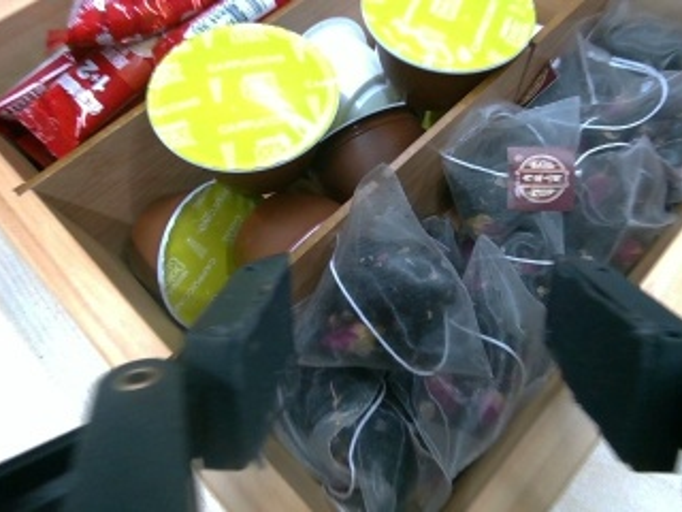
- range the pyramid tea bag located at (397, 289) to pixel (463, 342): 21 mm.
- camera proximity pixel (229, 197) vs pixel (463, 342): Pixel (463, 342).
- pixel (565, 58) z distance from camera: 152 mm.
- measured depth of the pyramid tea bag located at (397, 289): 116 mm.
- depth of pixel (491, 485): 92 mm.
- pixel (465, 289) depth estimate: 119 mm.
